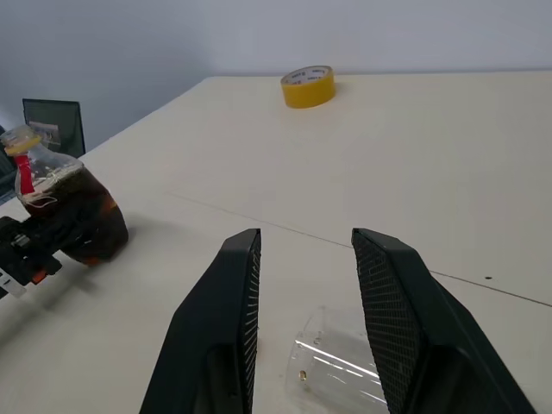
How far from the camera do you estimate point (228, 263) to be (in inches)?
2.93

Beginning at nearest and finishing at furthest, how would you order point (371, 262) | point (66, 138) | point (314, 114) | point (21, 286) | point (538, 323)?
1. point (371, 262)
2. point (538, 323)
3. point (21, 286)
4. point (314, 114)
5. point (66, 138)

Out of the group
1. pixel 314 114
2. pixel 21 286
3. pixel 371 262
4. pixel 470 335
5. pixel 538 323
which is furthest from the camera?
pixel 314 114

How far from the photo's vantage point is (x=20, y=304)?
1.119ft

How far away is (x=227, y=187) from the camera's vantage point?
41.6 cm

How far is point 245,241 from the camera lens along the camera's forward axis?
0.279ft

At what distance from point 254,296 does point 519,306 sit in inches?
8.93

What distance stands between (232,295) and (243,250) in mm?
15

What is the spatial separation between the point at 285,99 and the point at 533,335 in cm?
46.0

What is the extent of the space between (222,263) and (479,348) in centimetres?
5.1

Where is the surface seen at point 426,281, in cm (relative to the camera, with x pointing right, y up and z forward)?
(3.1, -1.5, 6.8)

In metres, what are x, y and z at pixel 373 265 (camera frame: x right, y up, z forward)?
(0.025, -0.014, 0.084)

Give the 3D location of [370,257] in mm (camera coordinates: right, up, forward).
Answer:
(25, -13, 87)

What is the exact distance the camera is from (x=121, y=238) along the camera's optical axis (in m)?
0.37

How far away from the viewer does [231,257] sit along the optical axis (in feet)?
0.25

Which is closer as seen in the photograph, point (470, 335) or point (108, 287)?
point (470, 335)

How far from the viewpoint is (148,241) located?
0.37 meters

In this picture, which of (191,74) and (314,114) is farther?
(191,74)

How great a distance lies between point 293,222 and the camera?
13.24 inches

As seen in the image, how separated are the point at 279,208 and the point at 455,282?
17.8 centimetres

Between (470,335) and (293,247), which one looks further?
(293,247)

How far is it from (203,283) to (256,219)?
0.28m

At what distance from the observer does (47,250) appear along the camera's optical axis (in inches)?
12.07
